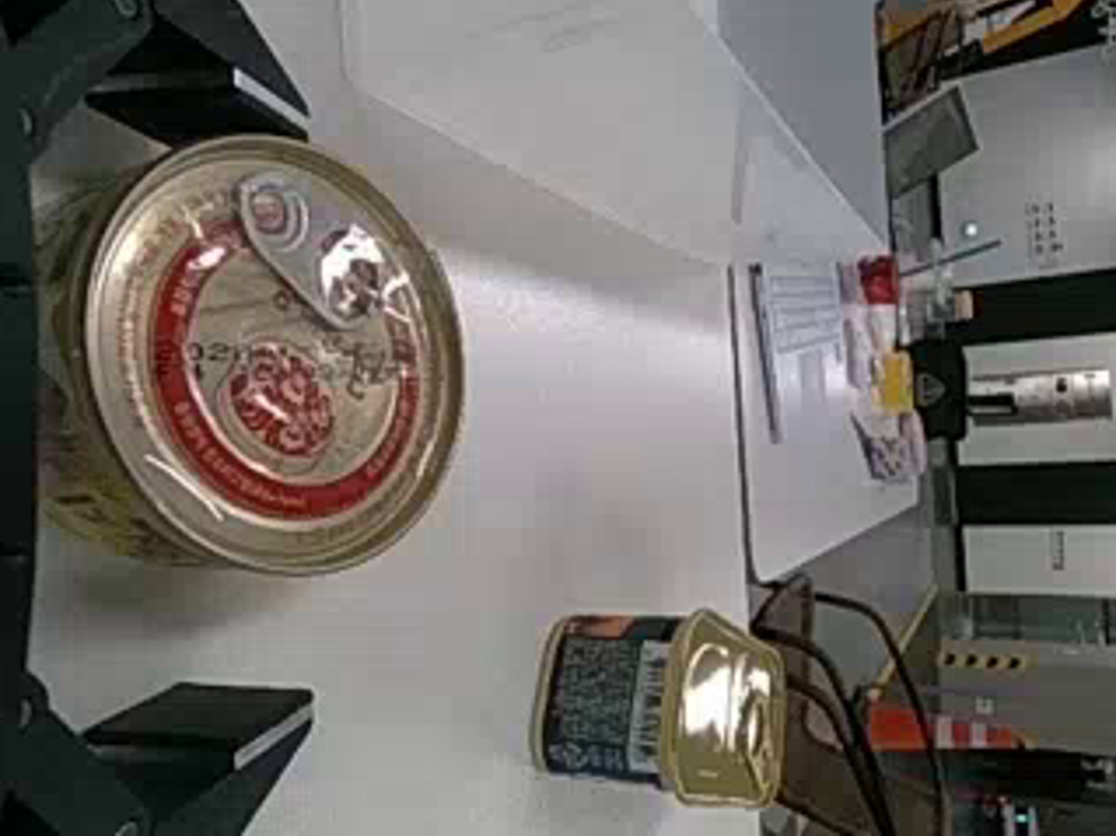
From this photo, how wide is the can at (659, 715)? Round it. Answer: 0.05 meters
